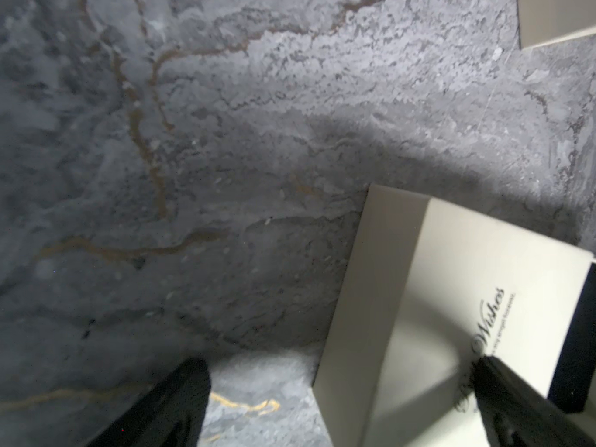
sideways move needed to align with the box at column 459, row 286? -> 31 mm right, roughly.
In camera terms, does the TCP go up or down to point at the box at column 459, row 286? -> Go up.
